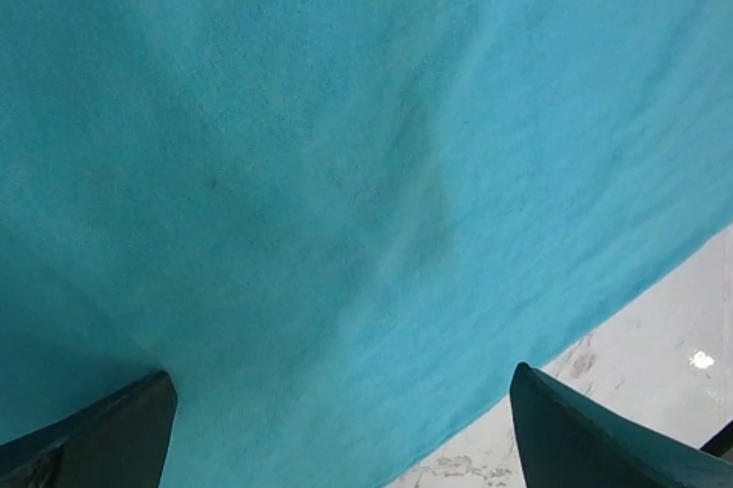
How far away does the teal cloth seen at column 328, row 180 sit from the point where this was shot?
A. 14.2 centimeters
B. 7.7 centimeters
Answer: A. 14.2 centimeters
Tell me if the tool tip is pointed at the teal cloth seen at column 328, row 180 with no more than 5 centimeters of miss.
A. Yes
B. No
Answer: A. Yes
